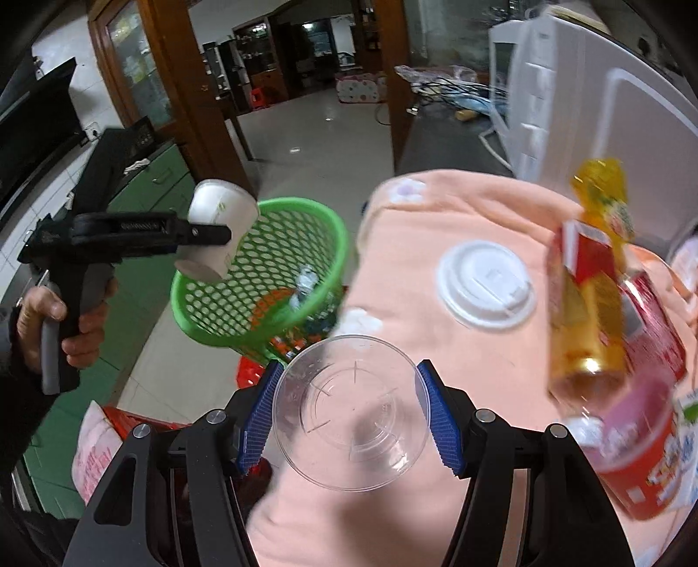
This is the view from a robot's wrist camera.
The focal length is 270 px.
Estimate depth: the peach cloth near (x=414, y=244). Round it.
26 centimetres
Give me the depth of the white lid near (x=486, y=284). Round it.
20 centimetres
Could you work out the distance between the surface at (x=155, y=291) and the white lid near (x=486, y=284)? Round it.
163 centimetres
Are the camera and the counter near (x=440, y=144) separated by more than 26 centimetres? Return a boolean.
True
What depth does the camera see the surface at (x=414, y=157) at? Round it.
39 centimetres
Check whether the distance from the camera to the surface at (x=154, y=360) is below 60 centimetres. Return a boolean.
False
